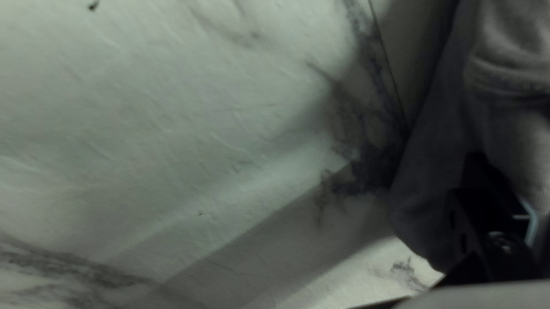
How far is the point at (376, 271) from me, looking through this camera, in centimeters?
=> Maybe 25cm.
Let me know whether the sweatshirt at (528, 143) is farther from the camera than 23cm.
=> Nope.
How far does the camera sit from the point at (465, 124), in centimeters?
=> That's 16cm.
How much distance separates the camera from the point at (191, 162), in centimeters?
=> I'd say 16cm.
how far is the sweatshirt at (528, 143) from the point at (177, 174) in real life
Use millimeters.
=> Approximately 111mm.
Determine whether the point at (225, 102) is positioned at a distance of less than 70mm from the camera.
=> Nope.
